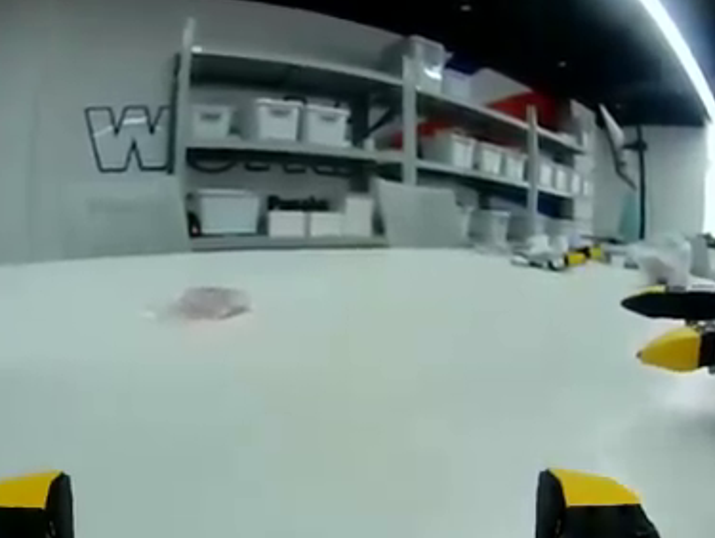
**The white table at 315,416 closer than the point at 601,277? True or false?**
true

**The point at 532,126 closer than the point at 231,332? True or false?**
false

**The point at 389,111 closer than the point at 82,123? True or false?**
false

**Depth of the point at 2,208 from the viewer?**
1.74 m

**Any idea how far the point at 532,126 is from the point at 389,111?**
1.30 m

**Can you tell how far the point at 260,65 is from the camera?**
2.23 m

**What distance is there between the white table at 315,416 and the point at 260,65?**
2.48 m

